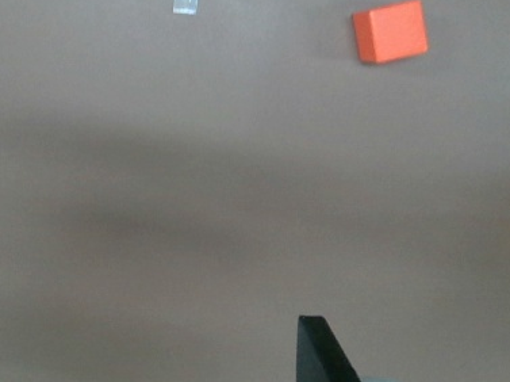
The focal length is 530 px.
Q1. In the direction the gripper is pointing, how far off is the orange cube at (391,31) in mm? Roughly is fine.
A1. 334

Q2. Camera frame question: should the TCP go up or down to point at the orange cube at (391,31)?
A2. up

